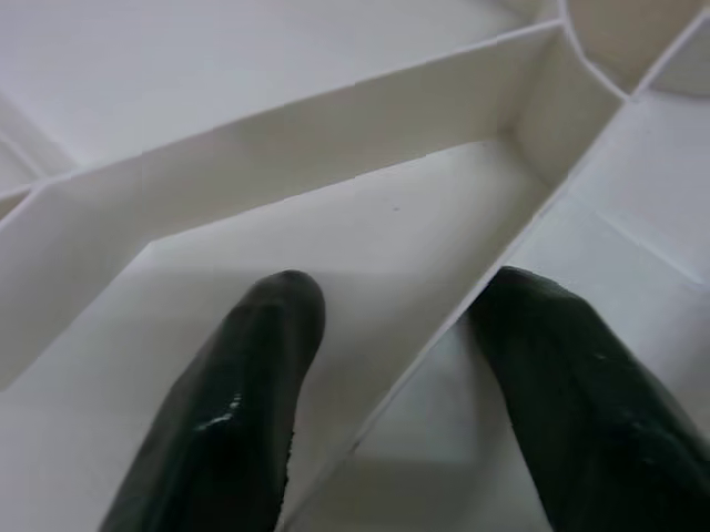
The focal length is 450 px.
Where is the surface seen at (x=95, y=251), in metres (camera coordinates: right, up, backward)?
(-0.066, 0.004, -0.110)

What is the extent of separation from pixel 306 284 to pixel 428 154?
0.162 ft

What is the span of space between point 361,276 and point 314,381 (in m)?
0.027

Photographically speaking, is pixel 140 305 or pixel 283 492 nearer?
pixel 283 492

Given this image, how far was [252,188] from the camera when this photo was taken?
110 millimetres

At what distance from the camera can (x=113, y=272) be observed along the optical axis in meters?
0.119

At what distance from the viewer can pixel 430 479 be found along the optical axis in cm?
8.7

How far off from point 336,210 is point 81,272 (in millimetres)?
66

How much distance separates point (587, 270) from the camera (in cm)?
10.4

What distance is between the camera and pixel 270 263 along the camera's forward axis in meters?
0.114

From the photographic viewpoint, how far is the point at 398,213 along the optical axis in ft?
0.374

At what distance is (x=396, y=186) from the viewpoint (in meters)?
0.116

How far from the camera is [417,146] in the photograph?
0.113 meters

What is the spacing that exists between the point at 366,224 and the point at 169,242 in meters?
0.054

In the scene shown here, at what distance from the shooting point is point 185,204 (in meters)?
0.108

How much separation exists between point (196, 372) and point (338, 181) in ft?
0.220

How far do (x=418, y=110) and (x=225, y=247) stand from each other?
0.059 m

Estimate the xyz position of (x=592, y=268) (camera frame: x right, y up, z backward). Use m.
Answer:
(0.054, -0.001, -0.105)

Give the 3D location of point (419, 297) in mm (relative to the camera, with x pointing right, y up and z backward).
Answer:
(14, -7, -104)

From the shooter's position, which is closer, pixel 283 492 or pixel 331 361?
pixel 283 492

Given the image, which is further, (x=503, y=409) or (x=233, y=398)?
(x=503, y=409)
